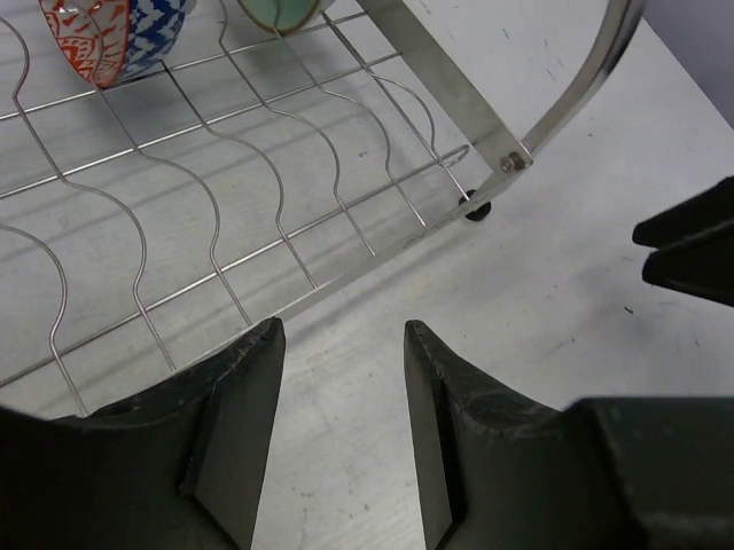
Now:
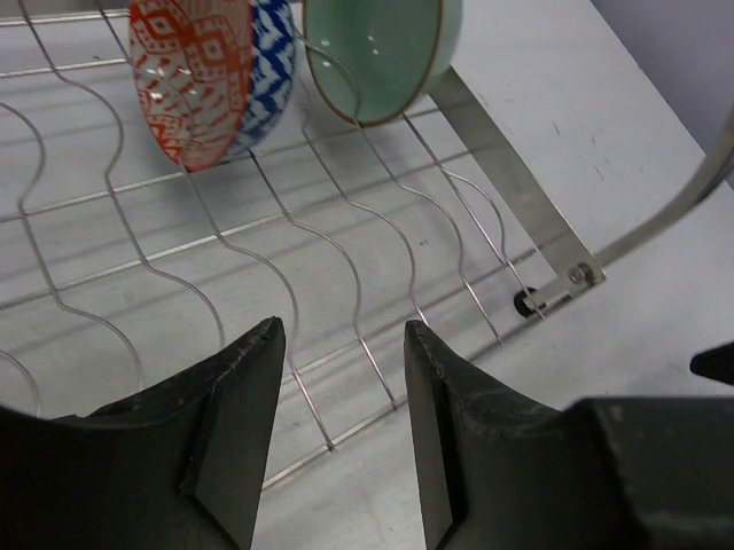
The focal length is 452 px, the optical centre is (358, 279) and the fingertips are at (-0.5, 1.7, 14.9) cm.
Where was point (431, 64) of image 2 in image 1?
out of view
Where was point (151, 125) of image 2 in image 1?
[63, 48]
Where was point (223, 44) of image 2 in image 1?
out of view
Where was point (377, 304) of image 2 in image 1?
[315, 216]
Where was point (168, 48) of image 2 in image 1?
out of view
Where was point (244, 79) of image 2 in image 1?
out of view
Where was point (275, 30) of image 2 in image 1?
out of view
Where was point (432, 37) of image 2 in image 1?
out of view
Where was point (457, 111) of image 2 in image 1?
[385, 15]
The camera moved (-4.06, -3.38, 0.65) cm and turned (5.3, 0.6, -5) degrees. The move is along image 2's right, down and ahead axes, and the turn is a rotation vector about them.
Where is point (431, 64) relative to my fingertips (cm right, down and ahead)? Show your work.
Match in image 1: out of view, so can't triangulate
Estimated depth ~ 23.6 cm
Right of the camera = (x - centre x) * depth / focal length = (431 - 358) * 23.6 / 452 = 3.8 cm
Down from the camera = (y - centre y) * depth / focal length = (64 - 279) * 23.6 / 452 = -11.2 cm
From the fingertips = (right, down, depth) - fingertips = (3.8, -11.2, 23.6) - (-0.5, 1.7, 14.9) = (4.3, -12.9, 8.7) cm
Would closing now pinch that exact spot? no
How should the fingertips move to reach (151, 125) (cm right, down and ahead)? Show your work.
Match in image 1: (63, 48)
Lens distortion: small
Without the rotation = (63, 48) rotated by (-5.3, -0.6, 5) degrees = (88, 74)
Parallax in x = 88 - 151 = -63 px
Pixels from centre = 88 - 358 = -270 px
Depth = (focal length * move right - pixels from centre * move ahead) / parallax = (452 * (-4.06) - (-270) * 0.65) / (-63) = (-1835.12 - (-175.5)) / (-63) = -1659.62 / (-63) = 26.3 cm
Right of the camera ~ -12.1 cm
Down from the camera ~ -9.1 cm
From the fingertips = (right, down, depth) - fingertips = (-12.1, -9.1, 26.3) - (-0.5, 1.7, 14.9) = (-11.6, -10.8, 11.4) cm
Would closing now pinch that exact spot? no
